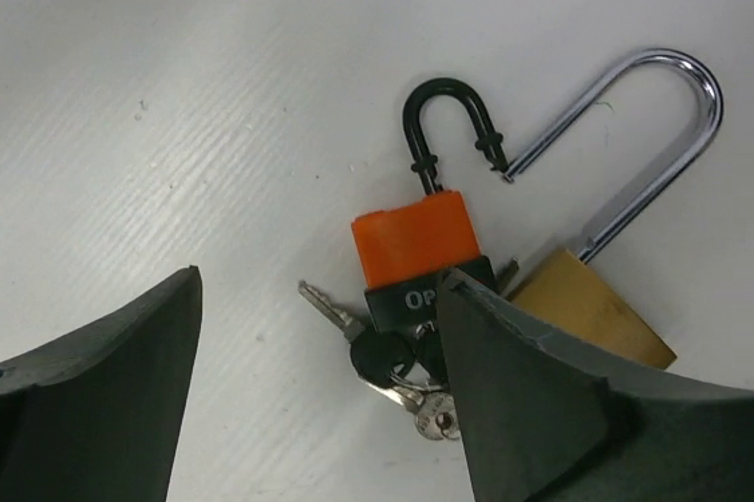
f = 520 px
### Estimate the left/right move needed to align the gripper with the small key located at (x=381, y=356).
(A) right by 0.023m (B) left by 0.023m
A

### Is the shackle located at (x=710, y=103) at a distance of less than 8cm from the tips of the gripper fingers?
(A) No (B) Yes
A

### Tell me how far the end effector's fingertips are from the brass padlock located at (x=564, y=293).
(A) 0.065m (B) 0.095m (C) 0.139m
B

